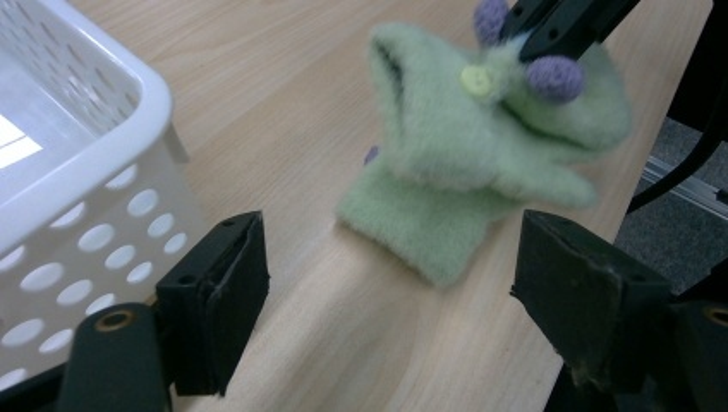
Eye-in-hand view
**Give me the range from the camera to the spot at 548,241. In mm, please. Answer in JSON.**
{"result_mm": 83}

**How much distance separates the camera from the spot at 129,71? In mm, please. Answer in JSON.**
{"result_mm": 95}

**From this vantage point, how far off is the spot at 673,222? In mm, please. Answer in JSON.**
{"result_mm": 1037}

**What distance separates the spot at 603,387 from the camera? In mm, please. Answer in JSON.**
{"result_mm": 67}

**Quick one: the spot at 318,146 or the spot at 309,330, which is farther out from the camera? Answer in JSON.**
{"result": "spot at 318,146"}

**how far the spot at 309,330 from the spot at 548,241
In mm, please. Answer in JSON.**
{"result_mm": 98}

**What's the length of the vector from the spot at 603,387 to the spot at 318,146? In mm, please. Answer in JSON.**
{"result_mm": 157}

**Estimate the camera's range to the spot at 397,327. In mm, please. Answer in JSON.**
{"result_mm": 151}

